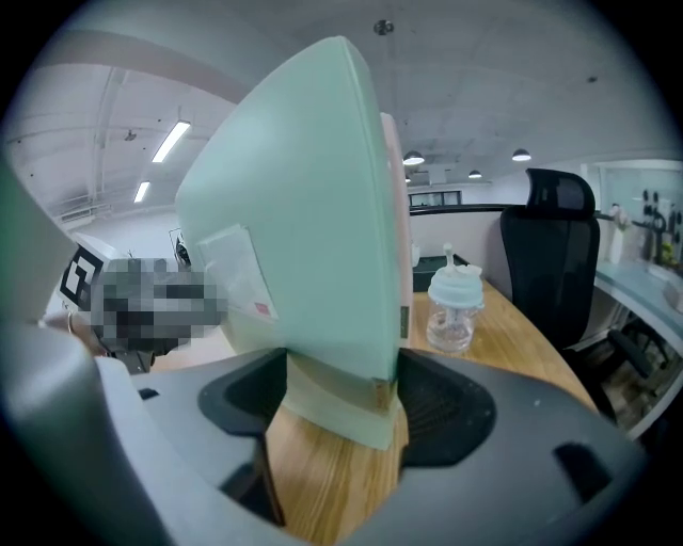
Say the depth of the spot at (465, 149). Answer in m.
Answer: 3.539 m
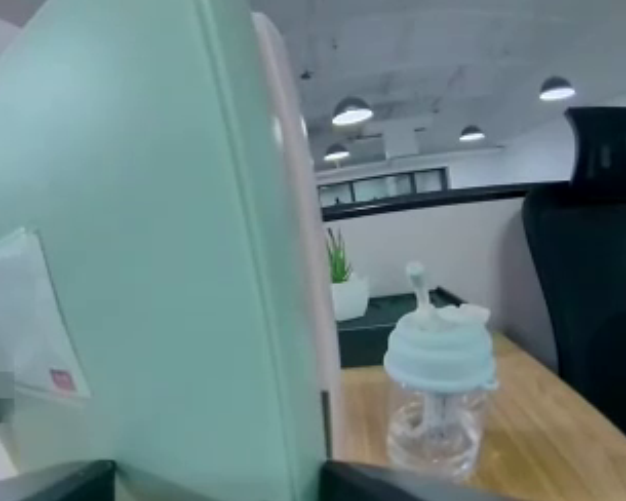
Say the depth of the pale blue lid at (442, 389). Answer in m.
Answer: 0.230 m
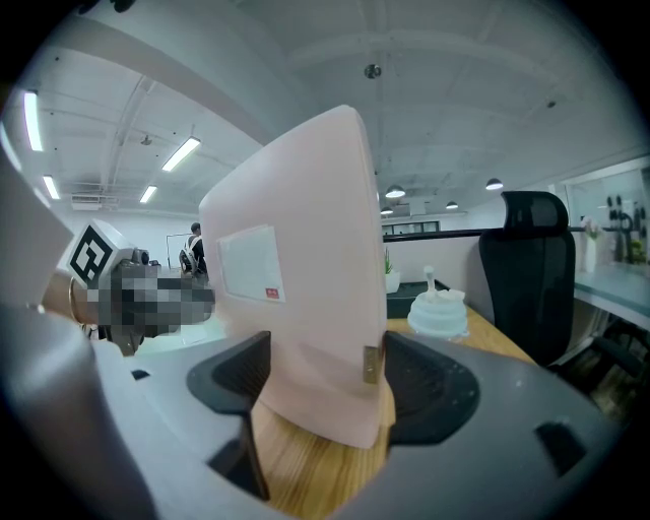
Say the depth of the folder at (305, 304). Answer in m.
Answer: 0.088 m
